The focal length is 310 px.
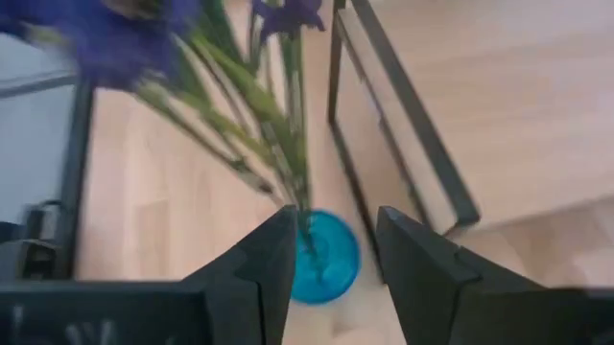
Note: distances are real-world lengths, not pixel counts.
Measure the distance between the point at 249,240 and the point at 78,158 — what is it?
0.392m

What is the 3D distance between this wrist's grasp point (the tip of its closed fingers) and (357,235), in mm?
210

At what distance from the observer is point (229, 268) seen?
0.207 feet

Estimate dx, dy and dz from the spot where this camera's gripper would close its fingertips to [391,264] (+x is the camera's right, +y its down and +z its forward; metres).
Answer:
(0.015, 0.009, -0.018)

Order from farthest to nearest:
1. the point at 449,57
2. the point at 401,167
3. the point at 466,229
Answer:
the point at 449,57 → the point at 401,167 → the point at 466,229

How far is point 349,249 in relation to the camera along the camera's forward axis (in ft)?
0.714

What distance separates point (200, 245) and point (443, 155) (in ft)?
0.824

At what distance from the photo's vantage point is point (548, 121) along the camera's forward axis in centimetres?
18.6

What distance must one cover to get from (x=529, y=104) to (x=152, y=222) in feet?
1.123

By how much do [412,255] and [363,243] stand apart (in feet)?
0.765

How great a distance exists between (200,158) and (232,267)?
31.7 centimetres

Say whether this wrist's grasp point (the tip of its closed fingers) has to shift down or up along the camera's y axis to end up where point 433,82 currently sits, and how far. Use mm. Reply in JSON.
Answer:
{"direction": "up", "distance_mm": 76}

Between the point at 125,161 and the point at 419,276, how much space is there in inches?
14.83

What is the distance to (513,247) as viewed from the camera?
0.973 feet

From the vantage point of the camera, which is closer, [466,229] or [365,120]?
[466,229]

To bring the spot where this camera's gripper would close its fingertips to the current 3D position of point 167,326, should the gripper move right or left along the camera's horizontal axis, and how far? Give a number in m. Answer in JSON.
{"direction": "left", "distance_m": 0.026}

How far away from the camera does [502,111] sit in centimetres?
19.1

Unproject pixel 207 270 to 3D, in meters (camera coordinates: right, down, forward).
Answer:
(-0.020, 0.020, 0.063)

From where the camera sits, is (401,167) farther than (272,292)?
Yes

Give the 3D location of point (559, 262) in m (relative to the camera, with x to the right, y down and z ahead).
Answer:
(0.237, 0.086, 0.288)

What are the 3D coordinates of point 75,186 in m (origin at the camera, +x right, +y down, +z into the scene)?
(-0.263, 0.019, 0.352)

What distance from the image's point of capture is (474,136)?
0.183 metres

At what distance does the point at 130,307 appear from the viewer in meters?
0.033

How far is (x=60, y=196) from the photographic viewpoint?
0.342 m

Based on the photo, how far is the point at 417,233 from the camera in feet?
0.274

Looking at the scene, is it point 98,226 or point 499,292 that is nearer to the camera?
point 499,292

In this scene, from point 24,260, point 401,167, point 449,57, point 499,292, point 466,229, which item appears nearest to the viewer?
point 499,292
